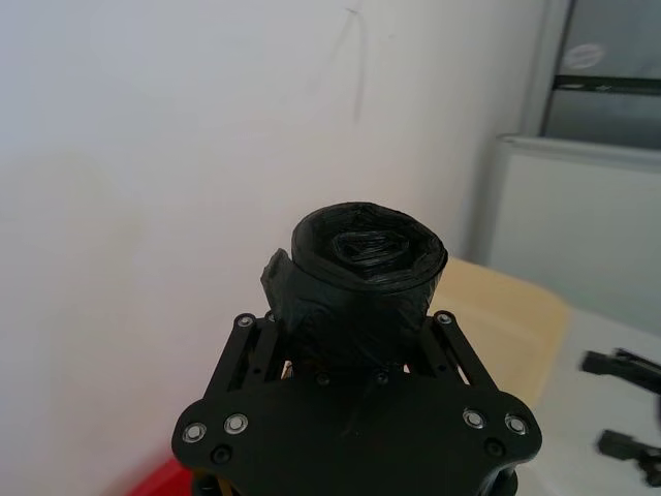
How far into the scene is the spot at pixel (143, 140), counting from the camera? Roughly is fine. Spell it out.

Twenty-seven centimetres

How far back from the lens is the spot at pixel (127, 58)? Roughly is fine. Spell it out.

Twenty-four centimetres

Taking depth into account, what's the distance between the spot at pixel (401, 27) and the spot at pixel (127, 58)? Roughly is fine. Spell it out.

Thirty-four centimetres

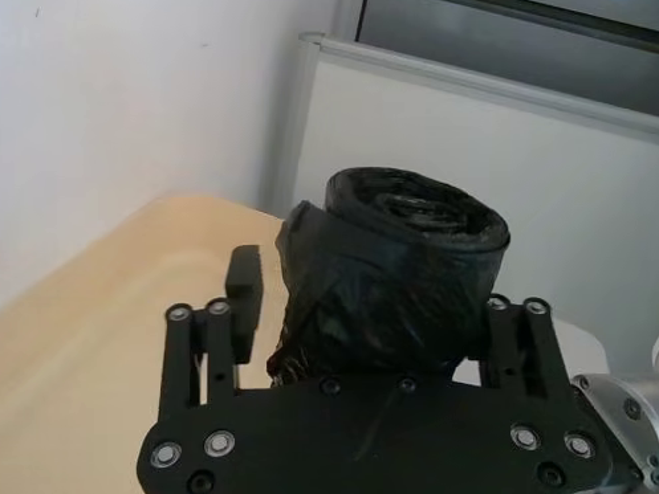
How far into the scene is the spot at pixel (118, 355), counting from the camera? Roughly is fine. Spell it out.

Forty-nine centimetres

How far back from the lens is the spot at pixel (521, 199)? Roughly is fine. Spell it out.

Eighty-six centimetres

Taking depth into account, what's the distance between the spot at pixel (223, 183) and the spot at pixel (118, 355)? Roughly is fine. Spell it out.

Thirty-three centimetres

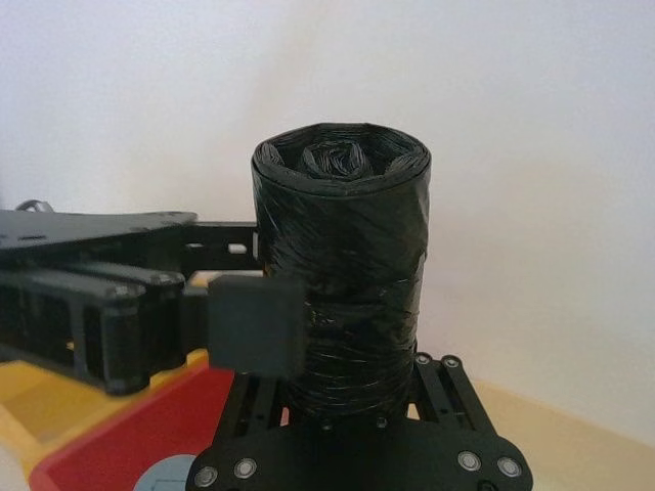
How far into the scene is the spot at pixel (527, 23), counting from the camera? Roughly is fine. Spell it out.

Twenty-six centimetres

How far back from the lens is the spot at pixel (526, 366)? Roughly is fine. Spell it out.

Thirty-four centimetres

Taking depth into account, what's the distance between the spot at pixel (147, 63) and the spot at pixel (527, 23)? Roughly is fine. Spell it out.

Forty centimetres

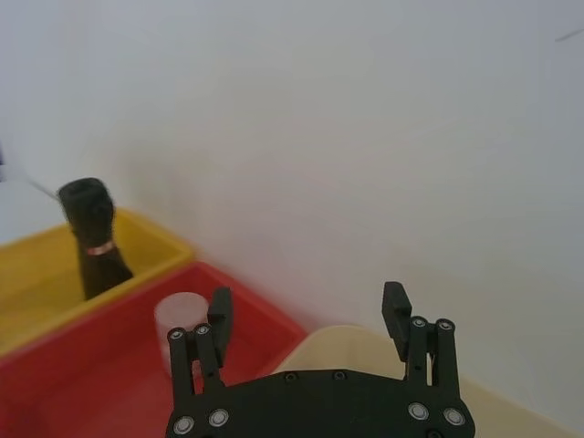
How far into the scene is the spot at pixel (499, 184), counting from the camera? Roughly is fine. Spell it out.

Twenty-four centimetres

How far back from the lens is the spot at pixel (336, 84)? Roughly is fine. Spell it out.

Twenty-eight centimetres

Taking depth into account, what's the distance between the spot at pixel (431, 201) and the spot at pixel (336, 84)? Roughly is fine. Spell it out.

Twelve centimetres

